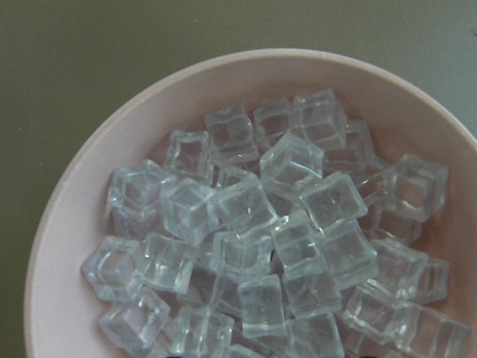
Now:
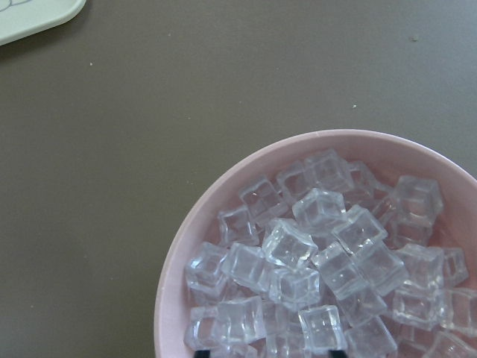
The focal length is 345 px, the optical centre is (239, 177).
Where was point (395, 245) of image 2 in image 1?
[372, 237]
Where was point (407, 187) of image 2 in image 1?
[409, 168]
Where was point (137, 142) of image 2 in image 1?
[115, 40]
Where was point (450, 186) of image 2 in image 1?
[463, 178]
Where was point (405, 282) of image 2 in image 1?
[369, 281]
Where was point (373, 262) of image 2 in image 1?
[340, 245]
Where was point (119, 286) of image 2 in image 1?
[42, 196]
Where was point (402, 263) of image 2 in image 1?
[374, 253]
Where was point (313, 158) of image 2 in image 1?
[308, 98]
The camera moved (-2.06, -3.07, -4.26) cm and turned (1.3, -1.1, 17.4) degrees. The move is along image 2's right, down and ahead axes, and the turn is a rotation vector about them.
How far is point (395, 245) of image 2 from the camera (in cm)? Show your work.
In image 1: (372, 237)
Lens distortion: small
With the camera's turn undone = (372, 237) rotated by (-1.3, 1.1, -17.4) degrees = (393, 201)
Shift in y = 201 - 245 = -44 px
Pixels from centre = 201 - 177 = 24 px
Depth = (focal length * move down - pixels from centre * move ahead) / shift = (345 * (-3.07) - 24 * (-4.26)) / (-44) = (-1059.15 - (-102.24)) / (-44) = -956.91 / (-44) = 21.7 cm
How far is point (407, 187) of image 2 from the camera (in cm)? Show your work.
In image 1: (409, 168)
Lens distortion: small
With the camera's turn undone = (409, 168) rotated by (-1.3, 1.1, -17.4) degrees = (407, 124)
Shift in y = 124 - 187 = -63 px
Pixels from centre = 124 - 177 = -53 px
Depth = (focal length * move down - pixels from centre * move ahead) / shift = (345 * (-3.07) - (-53) * (-4.26)) / (-63) = (-1059.15 - 225.78) / (-63) = -1284.93 / (-63) = 20.4 cm
